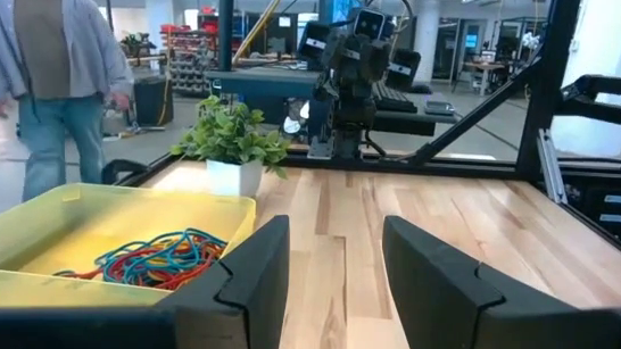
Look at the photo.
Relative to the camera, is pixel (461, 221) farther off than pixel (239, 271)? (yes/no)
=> yes
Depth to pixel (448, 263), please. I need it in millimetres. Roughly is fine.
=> 76mm
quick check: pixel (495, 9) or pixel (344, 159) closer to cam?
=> pixel (344, 159)
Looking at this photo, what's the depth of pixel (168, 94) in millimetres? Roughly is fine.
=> 3243mm
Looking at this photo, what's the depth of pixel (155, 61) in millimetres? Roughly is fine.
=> 3533mm
